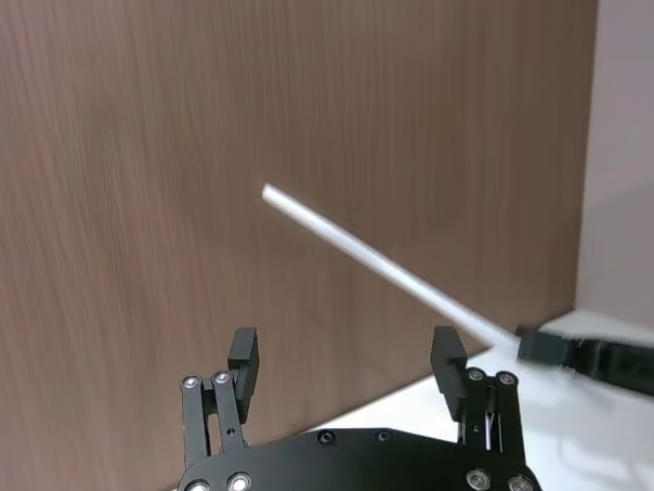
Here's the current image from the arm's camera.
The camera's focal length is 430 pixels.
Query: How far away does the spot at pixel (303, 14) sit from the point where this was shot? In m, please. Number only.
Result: 0.388
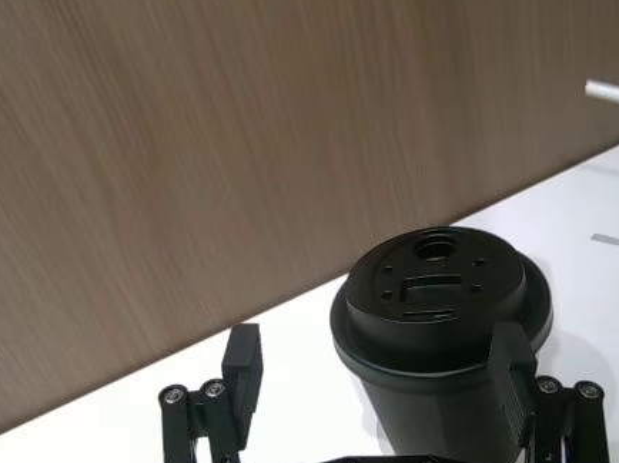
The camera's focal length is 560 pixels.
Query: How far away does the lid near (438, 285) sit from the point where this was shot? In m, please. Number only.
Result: 0.211
